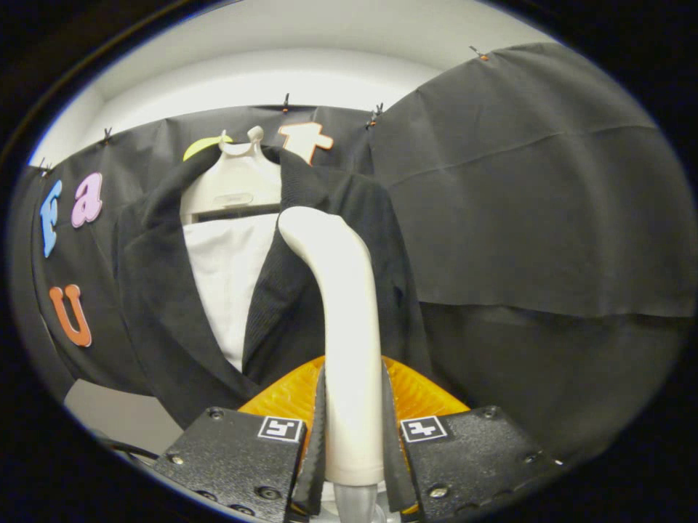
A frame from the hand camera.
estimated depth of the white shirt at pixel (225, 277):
22.9 cm
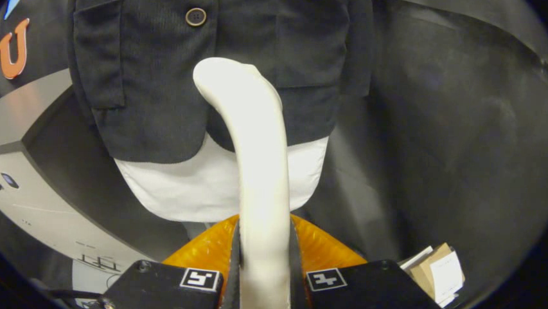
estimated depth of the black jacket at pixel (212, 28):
16.3 cm
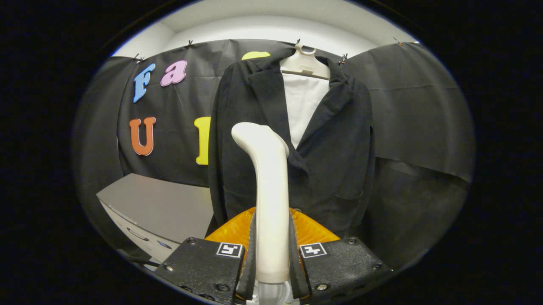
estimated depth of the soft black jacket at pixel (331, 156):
28.1 cm
